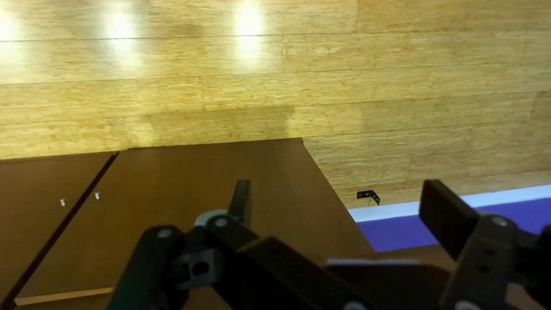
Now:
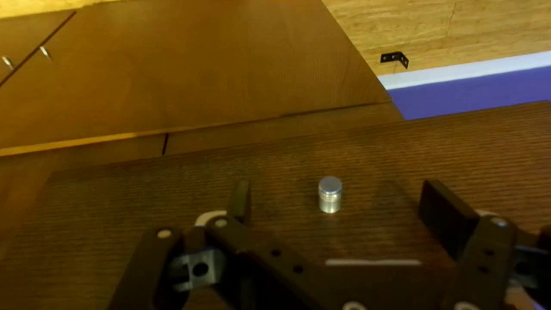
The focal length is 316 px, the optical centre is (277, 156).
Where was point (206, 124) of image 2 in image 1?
hidden
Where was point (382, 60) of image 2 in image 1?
[358, 196]
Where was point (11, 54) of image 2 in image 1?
[67, 195]
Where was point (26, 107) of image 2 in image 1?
[91, 250]
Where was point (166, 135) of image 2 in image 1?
hidden
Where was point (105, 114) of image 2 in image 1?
hidden
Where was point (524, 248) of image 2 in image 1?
on the gripper
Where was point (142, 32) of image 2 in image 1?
[175, 181]
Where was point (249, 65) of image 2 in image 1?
[267, 217]
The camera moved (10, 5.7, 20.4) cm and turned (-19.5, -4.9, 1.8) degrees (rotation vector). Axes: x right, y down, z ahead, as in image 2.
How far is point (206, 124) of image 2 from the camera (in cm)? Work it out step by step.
In image 1: hidden, so can't triangulate
Estimated depth ≈ 49.6 cm
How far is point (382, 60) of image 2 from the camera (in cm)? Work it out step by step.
In image 1: (358, 196)
Lens distortion: small
Corrected for the turn = (358, 196) rotated by (19.5, 4.9, -1.8) degrees = (389, 84)
Parallax in y = 84 − 60 = 24 px
Pixels from centre = 84 − 156 = -72 px
Depth = (focal length × move down − pixels from centre × move ahead) ÷ parallax = (316 × 5.7 − (-72) × 20.4) ÷ 24 = (1801.2 − (-1468.8)) ÷ 24 = 3270 ÷ 24 = 136.2 cm
